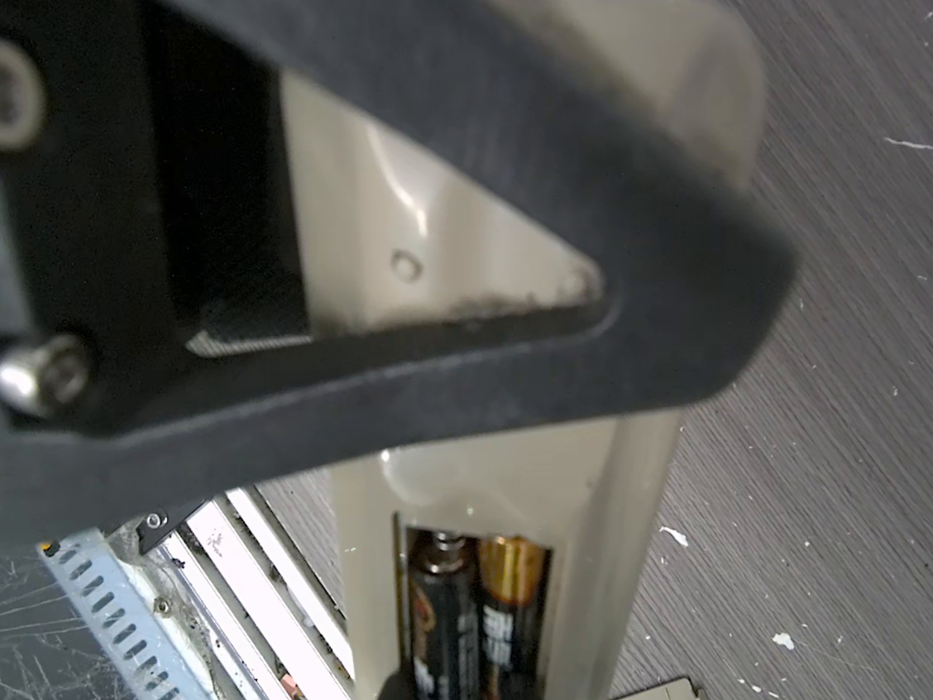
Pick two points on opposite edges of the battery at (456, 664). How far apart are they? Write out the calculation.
Physical size ~ 1.0 cm
Edges: (413, 666), (480, 663)
Apparent size = sqrt((480 - 413)**2 + (666 - 663)**2) = 67 px
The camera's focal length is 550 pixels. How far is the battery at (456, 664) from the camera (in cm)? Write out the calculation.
Distance from the camera = focal length * physical size / apparent size = 550 * 1.0 / 67 = 8.2 cm
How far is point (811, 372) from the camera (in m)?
0.28
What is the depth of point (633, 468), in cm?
6.8
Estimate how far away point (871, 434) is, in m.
0.28
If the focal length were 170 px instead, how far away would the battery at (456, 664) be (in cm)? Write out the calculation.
Distance from the camera = focal length * physical size / apparent size = 170 * 1.0 / 67 = 2.5 cm
